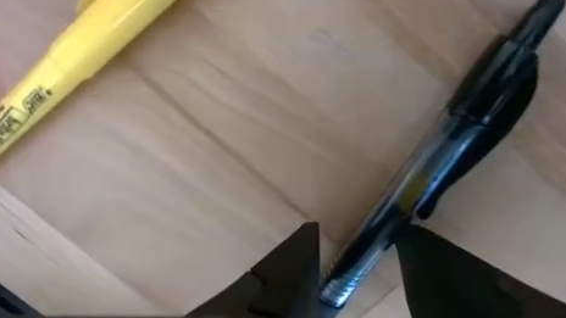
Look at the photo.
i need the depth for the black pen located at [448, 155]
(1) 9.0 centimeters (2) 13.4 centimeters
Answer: (1) 9.0 centimeters
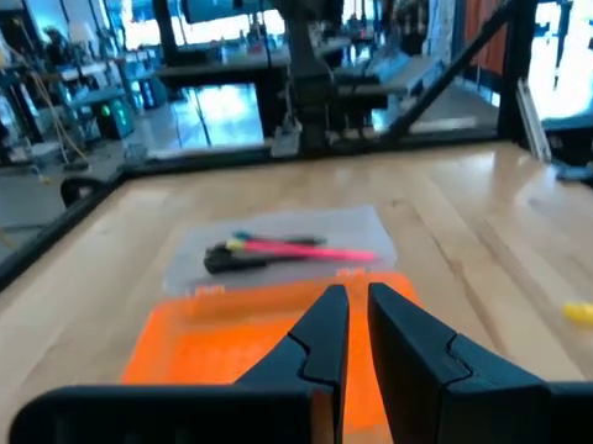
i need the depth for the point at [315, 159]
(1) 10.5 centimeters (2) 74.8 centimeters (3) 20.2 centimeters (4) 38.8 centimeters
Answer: (2) 74.8 centimeters
